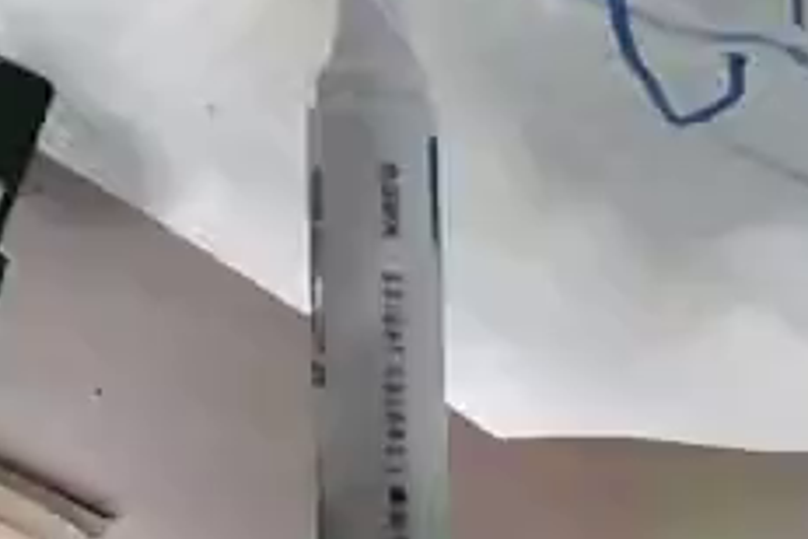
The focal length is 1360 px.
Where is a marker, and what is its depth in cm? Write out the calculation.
Location: (376, 239)
Opposite edges: (320, 426), (446, 424)
Size in the image = sqrt((446 - 320)^2 + (426 - 424)^2) = 126 px
Real size ≈ 1.3 cm
Distance = focal length * real size / size in the image = 1360 * 1.3 / 126 = 14.0 cm
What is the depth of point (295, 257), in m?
0.303
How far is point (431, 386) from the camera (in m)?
0.143
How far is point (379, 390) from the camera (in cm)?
14.0
